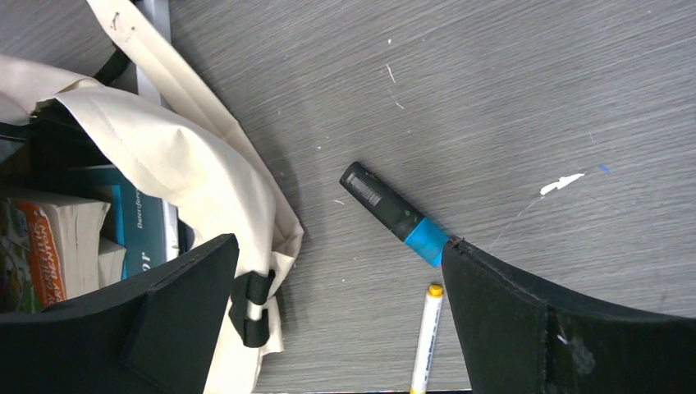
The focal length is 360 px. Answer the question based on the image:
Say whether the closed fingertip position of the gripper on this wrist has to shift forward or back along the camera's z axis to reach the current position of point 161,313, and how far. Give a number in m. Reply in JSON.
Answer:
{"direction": "back", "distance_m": 0.060}

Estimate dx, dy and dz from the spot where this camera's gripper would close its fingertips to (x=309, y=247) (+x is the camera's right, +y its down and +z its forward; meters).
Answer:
(-0.028, 0.024, 0.178)

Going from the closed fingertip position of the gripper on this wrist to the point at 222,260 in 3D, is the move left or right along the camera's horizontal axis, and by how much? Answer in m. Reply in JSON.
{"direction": "left", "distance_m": 0.043}

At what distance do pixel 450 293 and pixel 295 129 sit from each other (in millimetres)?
223

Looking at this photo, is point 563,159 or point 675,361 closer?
point 675,361

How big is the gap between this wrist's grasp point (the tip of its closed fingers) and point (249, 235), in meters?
0.142

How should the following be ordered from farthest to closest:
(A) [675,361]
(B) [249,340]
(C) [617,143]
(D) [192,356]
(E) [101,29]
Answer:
(E) [101,29], (B) [249,340], (C) [617,143], (D) [192,356], (A) [675,361]

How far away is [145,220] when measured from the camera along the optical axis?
341 millimetres

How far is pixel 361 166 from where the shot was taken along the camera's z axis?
29.2 centimetres

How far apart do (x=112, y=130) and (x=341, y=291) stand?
0.222 meters

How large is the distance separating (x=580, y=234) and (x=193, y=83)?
0.341 metres

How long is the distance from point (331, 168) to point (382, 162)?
0.046 metres

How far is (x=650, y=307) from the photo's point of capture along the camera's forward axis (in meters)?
0.239

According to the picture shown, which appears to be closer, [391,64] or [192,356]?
[192,356]

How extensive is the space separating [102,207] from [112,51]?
0.613 feet

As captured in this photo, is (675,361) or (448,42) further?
(448,42)

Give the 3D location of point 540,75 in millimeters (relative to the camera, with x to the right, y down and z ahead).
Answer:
(137, -88, 246)

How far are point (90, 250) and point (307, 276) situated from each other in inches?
7.69

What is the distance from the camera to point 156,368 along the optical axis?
0.087 meters

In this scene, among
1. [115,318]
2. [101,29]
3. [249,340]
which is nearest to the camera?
[115,318]

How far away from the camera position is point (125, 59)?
0.359 meters

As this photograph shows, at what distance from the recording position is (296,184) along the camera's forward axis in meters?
0.324

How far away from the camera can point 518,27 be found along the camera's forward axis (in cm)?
24.7

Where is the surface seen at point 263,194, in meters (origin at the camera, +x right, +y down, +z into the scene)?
(-0.064, -0.005, 0.283)

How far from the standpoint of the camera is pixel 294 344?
13.62 inches

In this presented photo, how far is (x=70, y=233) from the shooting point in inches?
11.62

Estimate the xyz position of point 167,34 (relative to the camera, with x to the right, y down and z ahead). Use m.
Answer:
(-0.176, -0.166, 0.350)
